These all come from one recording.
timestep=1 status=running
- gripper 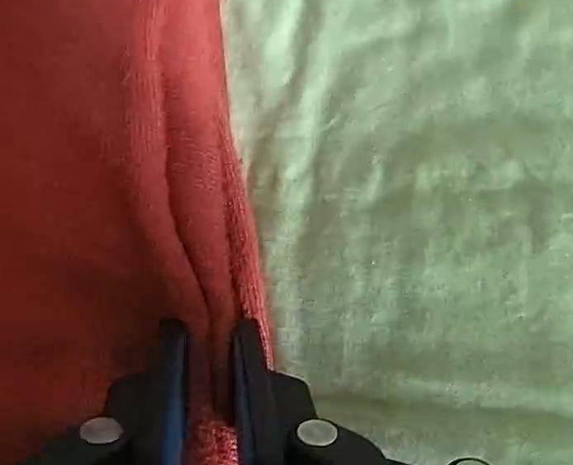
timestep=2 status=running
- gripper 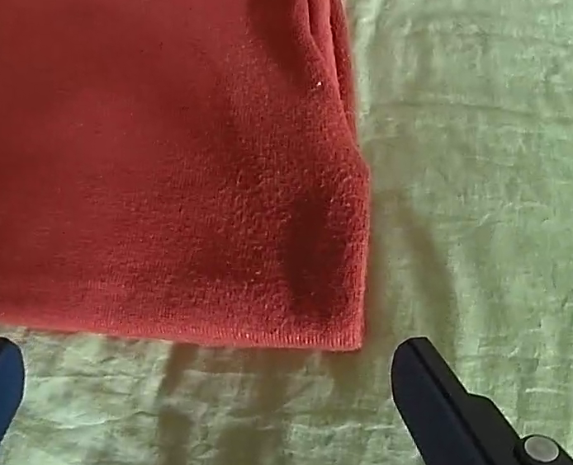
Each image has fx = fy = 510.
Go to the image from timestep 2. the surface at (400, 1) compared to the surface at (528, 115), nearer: surface at (528, 115)
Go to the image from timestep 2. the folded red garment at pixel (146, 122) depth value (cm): 19.2
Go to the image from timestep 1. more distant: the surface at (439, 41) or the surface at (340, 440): surface at (439, 41)
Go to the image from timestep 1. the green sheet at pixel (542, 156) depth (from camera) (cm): 10.9
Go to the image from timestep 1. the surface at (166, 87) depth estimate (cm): 12.2
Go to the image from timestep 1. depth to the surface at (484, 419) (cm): 9.7
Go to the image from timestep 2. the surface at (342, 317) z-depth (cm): 15.3
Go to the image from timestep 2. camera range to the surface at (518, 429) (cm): 14.6
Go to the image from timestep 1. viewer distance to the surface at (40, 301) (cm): 11.7
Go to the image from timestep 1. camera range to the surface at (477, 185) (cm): 11.5
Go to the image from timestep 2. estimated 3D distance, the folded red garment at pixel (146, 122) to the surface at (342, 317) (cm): 10.7
